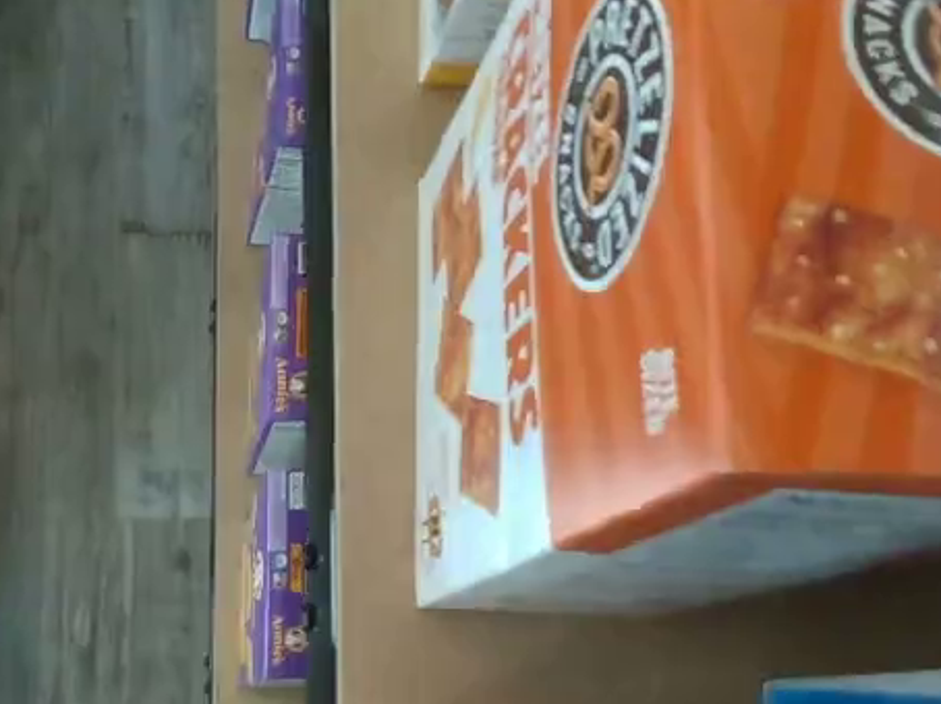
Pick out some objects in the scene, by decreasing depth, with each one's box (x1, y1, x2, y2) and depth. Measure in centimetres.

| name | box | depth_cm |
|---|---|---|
| purple snack box | [251, 234, 309, 474] | 84.7 |
| purple snack box | [243, 472, 309, 687] | 79.9 |

